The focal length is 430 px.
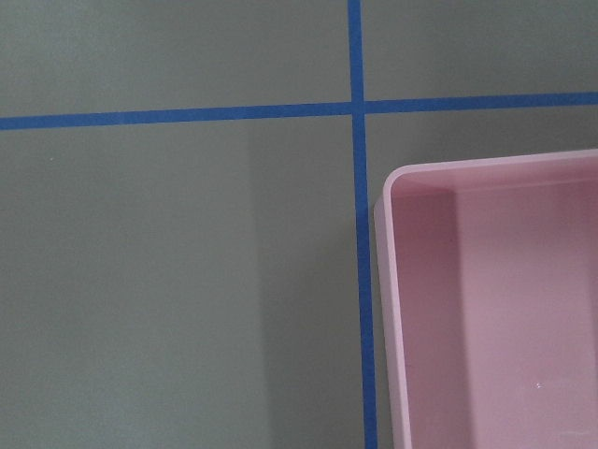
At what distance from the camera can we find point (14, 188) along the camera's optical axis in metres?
0.349

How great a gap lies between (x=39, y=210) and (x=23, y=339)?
0.104 metres

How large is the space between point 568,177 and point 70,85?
394 mm

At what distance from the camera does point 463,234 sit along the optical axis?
33.9cm

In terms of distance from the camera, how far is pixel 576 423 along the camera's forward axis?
0.334 metres

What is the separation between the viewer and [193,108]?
0.347 metres

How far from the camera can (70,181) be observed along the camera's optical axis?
1.142 feet

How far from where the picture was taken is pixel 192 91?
0.347 meters

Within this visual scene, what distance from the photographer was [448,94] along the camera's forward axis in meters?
0.343

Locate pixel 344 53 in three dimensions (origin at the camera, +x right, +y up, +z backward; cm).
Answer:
(3.6, 13.7, -34.4)

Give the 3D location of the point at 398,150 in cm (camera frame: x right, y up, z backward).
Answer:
(7.8, 6.1, -34.3)

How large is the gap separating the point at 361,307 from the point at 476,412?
121 mm

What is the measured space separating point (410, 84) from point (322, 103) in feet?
0.232

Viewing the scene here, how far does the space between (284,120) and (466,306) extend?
204 mm

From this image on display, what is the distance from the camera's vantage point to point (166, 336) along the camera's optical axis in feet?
1.133

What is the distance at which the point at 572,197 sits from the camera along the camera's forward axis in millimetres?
337

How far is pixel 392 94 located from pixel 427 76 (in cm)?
3.1

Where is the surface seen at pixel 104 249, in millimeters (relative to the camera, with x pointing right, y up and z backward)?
(-156, -18, -347)
